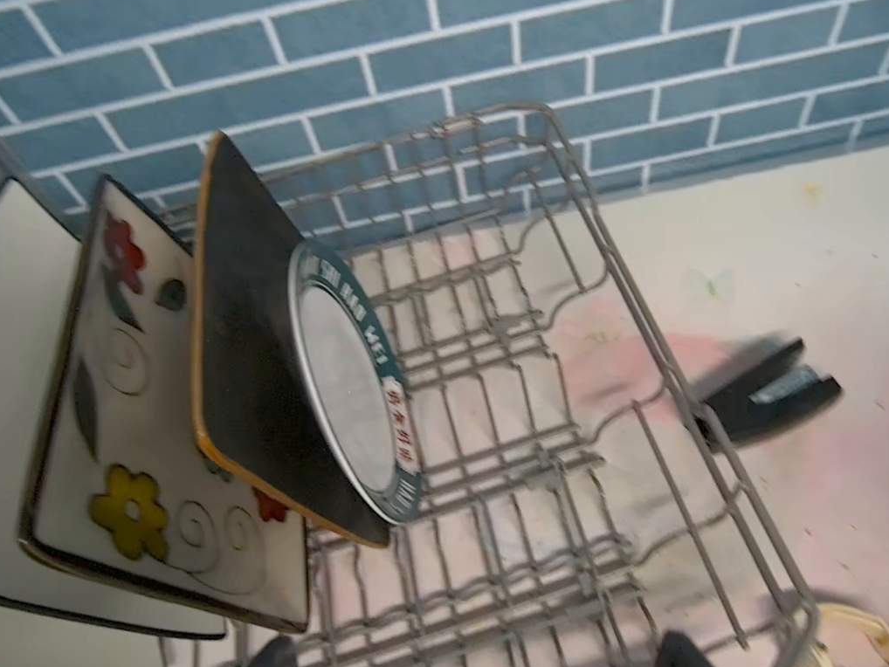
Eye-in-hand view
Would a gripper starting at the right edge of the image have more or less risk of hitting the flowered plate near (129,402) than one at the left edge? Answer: less
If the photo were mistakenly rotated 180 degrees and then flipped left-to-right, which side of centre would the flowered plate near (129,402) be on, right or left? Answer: left
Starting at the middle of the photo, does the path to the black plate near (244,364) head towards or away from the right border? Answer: away from
